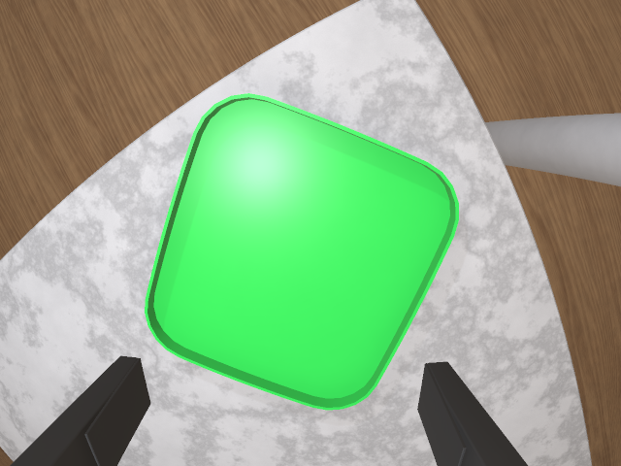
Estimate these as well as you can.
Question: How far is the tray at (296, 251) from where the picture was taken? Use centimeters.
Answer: 35.3

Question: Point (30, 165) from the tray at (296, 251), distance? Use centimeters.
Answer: 117.6

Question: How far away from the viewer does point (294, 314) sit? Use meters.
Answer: 0.367

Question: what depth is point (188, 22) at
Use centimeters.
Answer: 94.7

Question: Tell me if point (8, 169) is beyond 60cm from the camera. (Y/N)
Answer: Y

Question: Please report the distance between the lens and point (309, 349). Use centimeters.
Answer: 37.5

